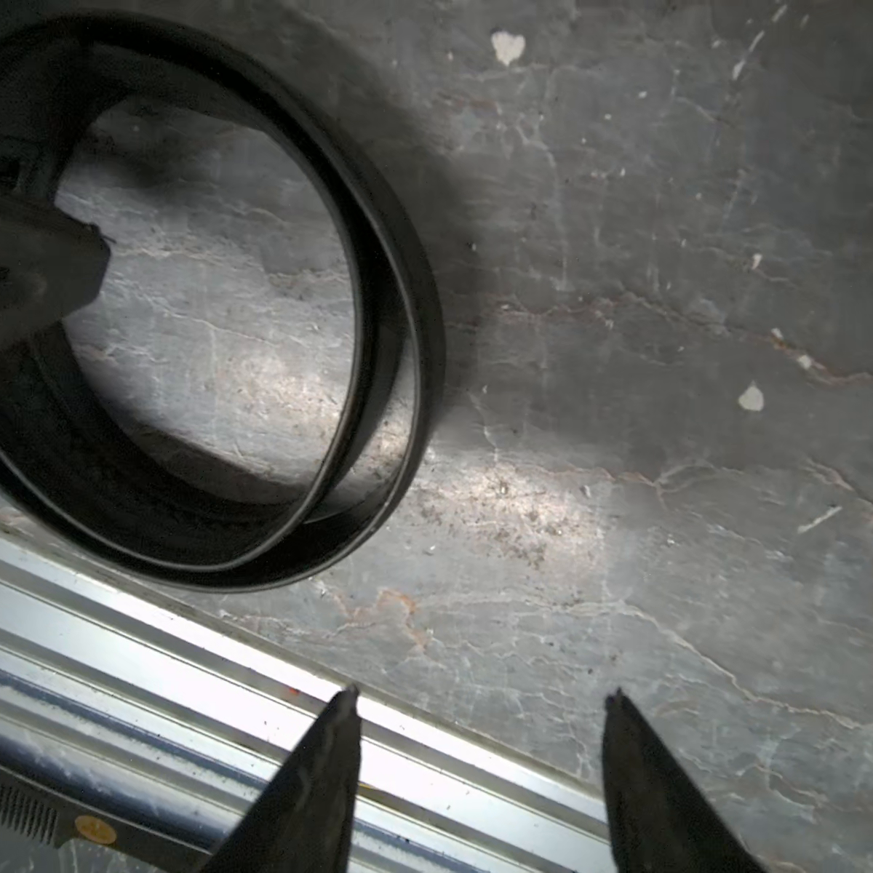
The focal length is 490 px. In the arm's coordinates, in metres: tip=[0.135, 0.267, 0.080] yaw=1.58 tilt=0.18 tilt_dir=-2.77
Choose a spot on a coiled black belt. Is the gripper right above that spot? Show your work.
Coiled black belt: pixel (20, 410)
Spot straight below the gripper: (509, 532)
Offset right in the image ≈ -0.139 m
Offset up in the image ≈ 0.042 m
Image right, in the arm's axes = (cos(yaw), sin(yaw)) = (cos(1.58), sin(1.58)) = (-0.009, 1.000)
Image up, in the arm's axes = (-sin(yaw), cos(yaw)) = (-1.000, -0.009)
Move = offset right × image right + offset up × image up = -0.139 × (-0.009, 1.000) + 0.042 × (-1.000, -0.009) = (-0.041, -0.139) m
Goal = tip + move = (0.135, 0.267) + (-0.041, -0.139) = (0.094, 0.128) m
Length of the move = √((-0.041)² + (-0.139)²) = 0.145 m
Lined up (within 0.02 m)? 0.145 ≥ 0.02, so no
